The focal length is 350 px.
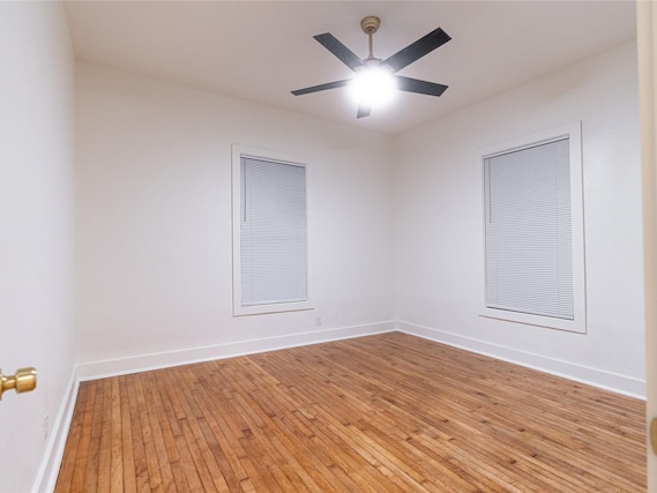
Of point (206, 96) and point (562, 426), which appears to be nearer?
point (562, 426)

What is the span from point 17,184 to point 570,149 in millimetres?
3998

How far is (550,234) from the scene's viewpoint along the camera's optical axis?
3.43 metres

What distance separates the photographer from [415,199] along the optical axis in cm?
483

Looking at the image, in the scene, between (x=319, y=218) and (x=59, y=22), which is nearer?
(x=59, y=22)

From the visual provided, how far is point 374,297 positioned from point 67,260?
3.59m

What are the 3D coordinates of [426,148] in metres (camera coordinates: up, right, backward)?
(1.32, 1.31, -4.67)

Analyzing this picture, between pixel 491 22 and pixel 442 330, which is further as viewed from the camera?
pixel 442 330

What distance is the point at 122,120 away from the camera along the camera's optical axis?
3.26 meters

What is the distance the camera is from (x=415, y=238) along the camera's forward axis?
15.8ft

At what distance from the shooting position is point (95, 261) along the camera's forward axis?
10.2 feet

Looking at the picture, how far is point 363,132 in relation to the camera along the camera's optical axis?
490cm

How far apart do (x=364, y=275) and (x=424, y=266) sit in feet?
2.68

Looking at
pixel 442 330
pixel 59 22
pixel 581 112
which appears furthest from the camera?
pixel 442 330

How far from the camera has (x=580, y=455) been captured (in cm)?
201

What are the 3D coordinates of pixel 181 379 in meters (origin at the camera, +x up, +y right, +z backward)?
(-1.20, -1.33, -3.08)

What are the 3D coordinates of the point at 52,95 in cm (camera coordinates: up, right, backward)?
(88, -160, -195)

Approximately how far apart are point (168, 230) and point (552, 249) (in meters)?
3.80

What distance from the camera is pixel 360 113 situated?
3238mm

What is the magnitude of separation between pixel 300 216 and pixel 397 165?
178 centimetres

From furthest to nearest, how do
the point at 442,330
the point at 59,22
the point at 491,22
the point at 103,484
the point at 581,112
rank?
the point at 442,330 > the point at 581,112 > the point at 491,22 > the point at 59,22 > the point at 103,484

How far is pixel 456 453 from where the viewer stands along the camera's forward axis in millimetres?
2006

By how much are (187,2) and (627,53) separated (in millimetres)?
3471
